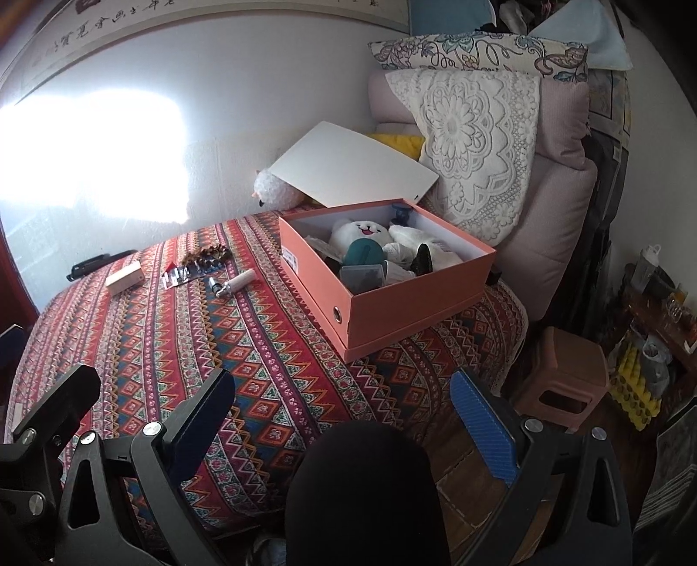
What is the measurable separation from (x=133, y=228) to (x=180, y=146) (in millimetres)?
344

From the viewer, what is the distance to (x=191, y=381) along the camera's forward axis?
1.170ft

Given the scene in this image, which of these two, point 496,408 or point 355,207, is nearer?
point 496,408

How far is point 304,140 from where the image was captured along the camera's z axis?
876 mm

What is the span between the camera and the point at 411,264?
494mm

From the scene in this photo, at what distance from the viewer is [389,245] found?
1.654 feet

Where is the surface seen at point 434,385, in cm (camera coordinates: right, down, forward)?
(15.6, 15.0, 41.8)

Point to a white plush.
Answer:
(366, 233)

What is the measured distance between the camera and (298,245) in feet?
1.548

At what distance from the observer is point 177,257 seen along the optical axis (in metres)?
0.670

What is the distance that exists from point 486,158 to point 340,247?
47.3cm

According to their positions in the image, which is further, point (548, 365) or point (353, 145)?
point (353, 145)

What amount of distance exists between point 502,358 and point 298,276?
49.9cm

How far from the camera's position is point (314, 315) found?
488mm

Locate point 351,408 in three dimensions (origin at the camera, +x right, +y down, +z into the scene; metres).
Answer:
(0.012, 0.161, 0.363)

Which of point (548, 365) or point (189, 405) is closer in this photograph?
point (189, 405)

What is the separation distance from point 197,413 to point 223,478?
0.281m

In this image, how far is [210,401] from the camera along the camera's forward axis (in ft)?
0.275
